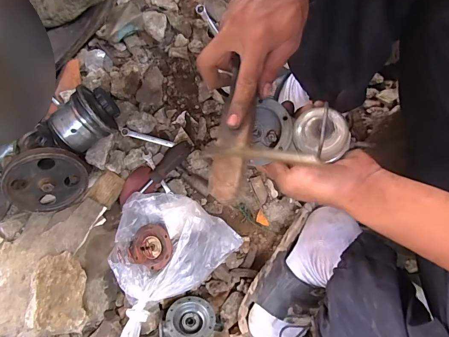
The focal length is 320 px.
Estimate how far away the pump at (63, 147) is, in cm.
53.9
